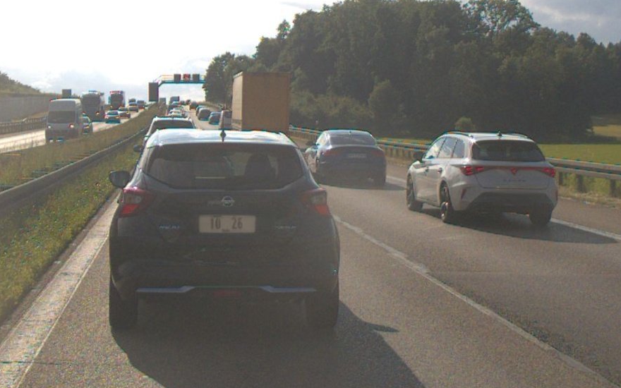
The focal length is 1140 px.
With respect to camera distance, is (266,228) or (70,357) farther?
(266,228)

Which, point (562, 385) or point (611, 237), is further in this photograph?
point (611, 237)

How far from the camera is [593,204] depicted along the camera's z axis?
23642 millimetres

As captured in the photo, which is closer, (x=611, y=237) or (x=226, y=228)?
(x=226, y=228)

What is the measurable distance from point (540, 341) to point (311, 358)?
1.75 m

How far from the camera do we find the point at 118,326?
852cm

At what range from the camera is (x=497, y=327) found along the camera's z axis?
8989mm

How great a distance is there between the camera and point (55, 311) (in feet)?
30.3

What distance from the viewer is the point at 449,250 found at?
14463 mm

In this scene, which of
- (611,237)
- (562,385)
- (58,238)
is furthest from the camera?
(611,237)

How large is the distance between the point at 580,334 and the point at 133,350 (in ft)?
11.0

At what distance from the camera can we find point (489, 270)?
12.6 metres

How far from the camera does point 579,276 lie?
481 inches

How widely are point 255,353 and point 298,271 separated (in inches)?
26.7

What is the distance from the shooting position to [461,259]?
13.6 m

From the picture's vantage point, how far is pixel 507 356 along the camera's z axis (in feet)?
25.8

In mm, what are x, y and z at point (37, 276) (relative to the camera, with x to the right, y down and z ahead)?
(-2629, 761, 10882)

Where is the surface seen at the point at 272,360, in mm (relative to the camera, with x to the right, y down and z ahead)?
(-259, 1047, 7594)

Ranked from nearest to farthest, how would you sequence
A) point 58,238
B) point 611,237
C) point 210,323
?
point 210,323
point 58,238
point 611,237

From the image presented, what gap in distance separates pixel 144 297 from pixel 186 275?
330 millimetres

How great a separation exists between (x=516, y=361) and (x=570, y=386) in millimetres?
719

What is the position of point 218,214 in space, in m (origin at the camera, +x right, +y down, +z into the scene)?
(-0.65, 0.13, 8.08)

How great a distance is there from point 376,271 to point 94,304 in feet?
11.5
